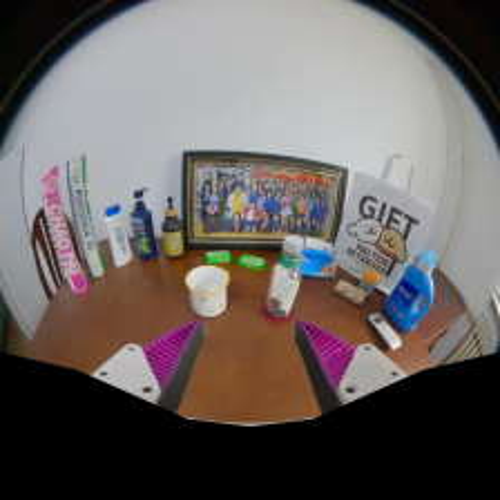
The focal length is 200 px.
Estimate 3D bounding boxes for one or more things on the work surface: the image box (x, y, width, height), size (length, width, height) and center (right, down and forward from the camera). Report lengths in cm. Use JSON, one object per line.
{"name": "white paper cup", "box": [185, 266, 45, 51], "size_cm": [9.8, 9.6, 9.3], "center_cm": [-9.7, 10.1, 45.0]}

